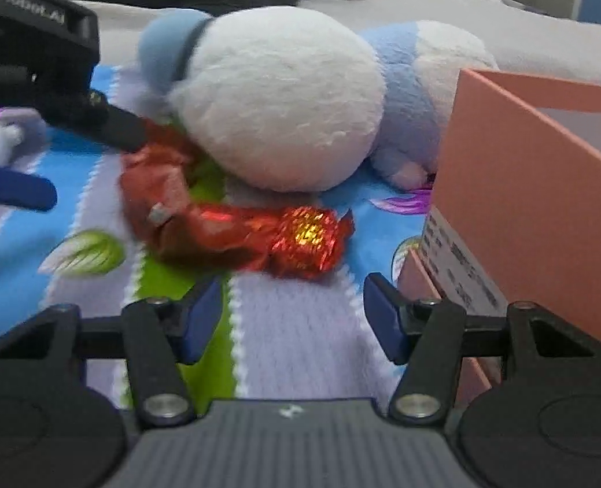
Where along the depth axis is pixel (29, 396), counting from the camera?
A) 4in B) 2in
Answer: B)
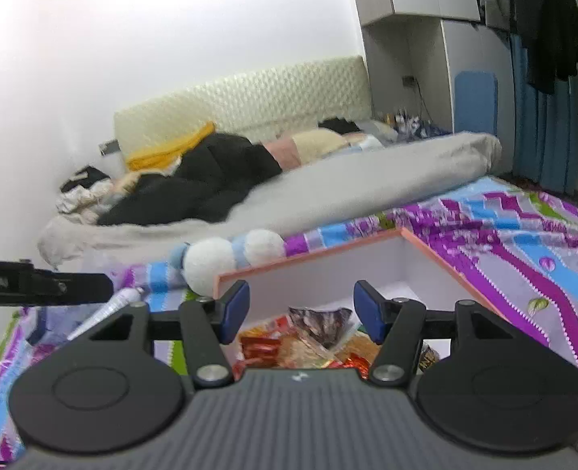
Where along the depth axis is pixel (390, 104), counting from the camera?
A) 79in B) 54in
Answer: A)
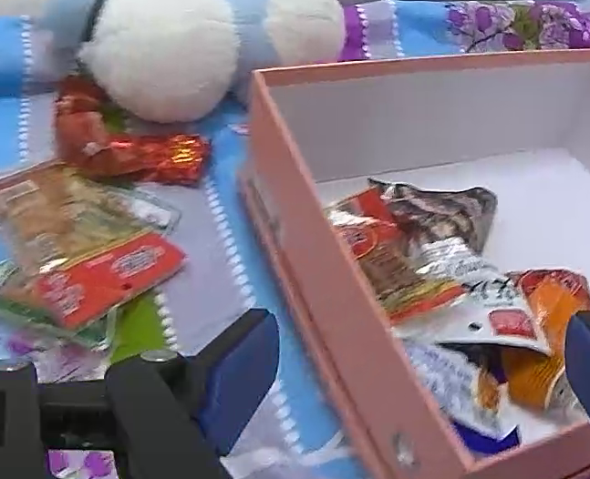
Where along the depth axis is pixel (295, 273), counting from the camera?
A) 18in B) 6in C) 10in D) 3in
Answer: A)
